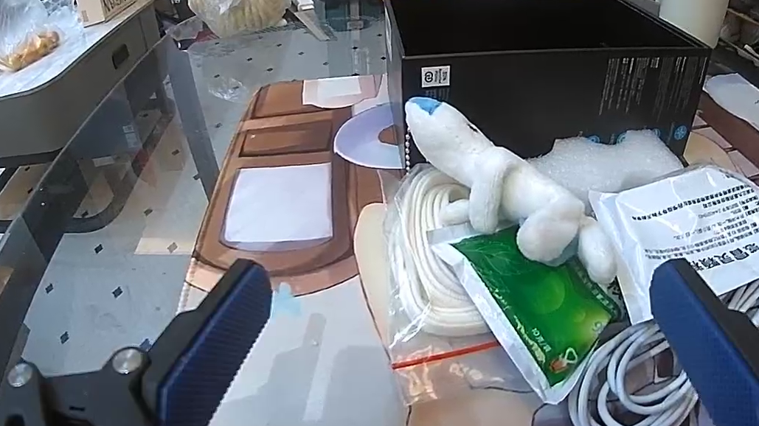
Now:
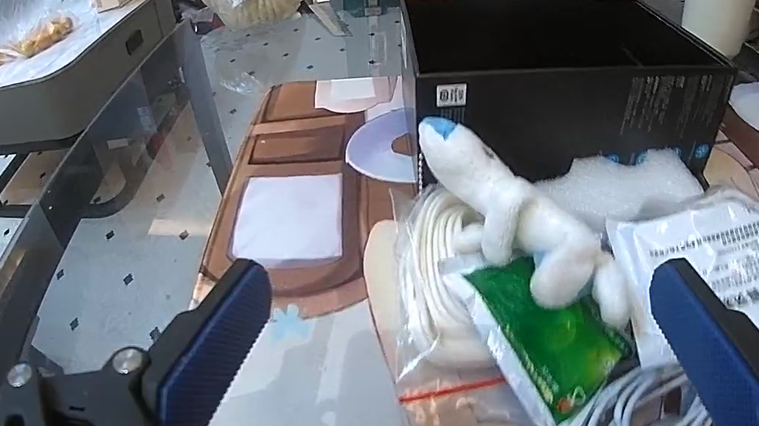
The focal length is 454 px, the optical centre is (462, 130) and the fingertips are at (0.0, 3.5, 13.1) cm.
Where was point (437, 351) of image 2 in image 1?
[428, 319]
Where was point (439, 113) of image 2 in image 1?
[425, 93]
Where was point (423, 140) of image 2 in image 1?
[410, 118]
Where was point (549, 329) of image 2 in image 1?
[537, 293]
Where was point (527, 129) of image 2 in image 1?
[508, 109]
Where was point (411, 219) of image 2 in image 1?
[400, 196]
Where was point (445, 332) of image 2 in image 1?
[435, 300]
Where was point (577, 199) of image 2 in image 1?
[560, 175]
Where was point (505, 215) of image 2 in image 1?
[490, 183]
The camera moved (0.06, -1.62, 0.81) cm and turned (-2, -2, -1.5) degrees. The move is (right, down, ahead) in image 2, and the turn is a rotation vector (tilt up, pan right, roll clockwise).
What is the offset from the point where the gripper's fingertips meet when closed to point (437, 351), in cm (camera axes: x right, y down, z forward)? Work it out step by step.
Same point in image 1: (428, 319)
Lens distortion: too large to triangulate
Depth ≈ 14.6 cm
Right of the camera ≈ -0.9 cm
Down from the camera ≈ 7.8 cm
Offset = (right, down, depth) - fingertips = (-0.9, 7.8, 14.6) - (0.0, 3.5, 13.1) = (-0.9, 4.3, 1.5) cm
Between the fingers? no
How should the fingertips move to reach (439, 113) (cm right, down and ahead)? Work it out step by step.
Same point in image 1: (425, 93)
Lens distortion: small
Without the rotation = (425, 93) rotated by (2, 2, 1.5) degrees = (442, 76)
Shift in y = 76 - 113 = -37 px
Pixels from centre = 76 - 130 = -54 px
Depth = (focal length * move down - pixels from centre * move ahead) / shift = (454 * (-1.62) - (-54) * 0.81) / (-37) = (-735.48 - (-43.74)) / (-37) = -691.74 / (-37) = 18.7 cm
Right of the camera = (x - centre x) * depth / focal length = (439 - 462) * 18.7 / 454 = -0.9 cm
Down from the camera = (y - centre y) * depth / focal length = (113 - 130) * 18.7 / 454 = -0.7 cm
Offset = (right, down, depth) - fingertips = (-0.9, -0.7, 18.7) - (0.0, 3.5, 13.1) = (-0.9, -4.2, 5.6) cm
Between the fingers? no
